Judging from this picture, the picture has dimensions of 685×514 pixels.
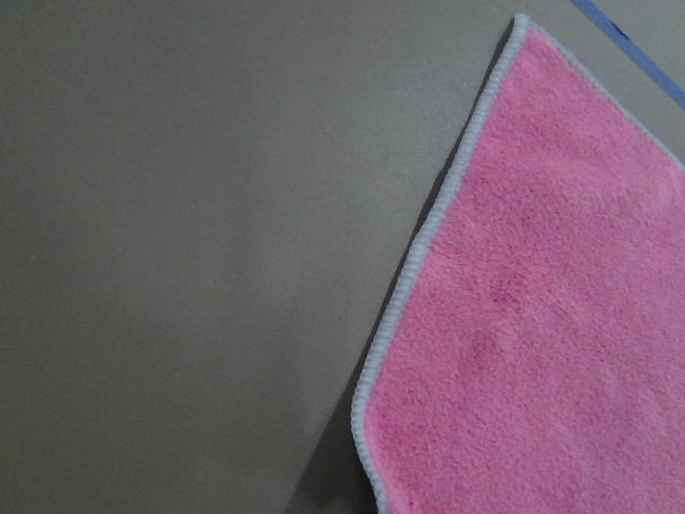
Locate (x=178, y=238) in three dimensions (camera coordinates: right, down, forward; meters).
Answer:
(-0.051, -0.006, 0.164)

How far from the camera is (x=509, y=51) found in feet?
0.771

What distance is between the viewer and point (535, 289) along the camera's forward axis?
218mm

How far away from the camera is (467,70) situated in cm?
22.4

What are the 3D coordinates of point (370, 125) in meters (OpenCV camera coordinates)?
(0.010, -0.050, 0.199)

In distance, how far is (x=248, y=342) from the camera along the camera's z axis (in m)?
0.169

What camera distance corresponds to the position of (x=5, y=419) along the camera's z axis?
0.454 feet

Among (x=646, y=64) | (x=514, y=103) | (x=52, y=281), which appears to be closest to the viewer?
(x=52, y=281)

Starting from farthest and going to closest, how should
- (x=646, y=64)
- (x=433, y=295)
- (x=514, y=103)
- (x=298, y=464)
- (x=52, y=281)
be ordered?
(x=646, y=64), (x=514, y=103), (x=433, y=295), (x=298, y=464), (x=52, y=281)

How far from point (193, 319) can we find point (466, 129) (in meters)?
0.134

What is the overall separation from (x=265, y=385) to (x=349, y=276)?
0.048 metres

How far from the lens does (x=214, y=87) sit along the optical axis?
175 mm

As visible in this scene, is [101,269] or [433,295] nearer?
[101,269]

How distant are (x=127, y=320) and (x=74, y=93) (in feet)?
0.228

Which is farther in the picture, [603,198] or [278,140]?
[603,198]

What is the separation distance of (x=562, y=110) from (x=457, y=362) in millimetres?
132

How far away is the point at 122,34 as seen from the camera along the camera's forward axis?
0.164m

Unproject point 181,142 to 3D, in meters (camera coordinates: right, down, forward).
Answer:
(-0.051, -0.036, 0.168)

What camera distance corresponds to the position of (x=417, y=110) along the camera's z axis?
0.210m

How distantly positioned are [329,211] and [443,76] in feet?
0.265

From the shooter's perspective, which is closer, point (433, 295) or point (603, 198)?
point (433, 295)

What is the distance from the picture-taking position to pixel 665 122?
0.916 feet
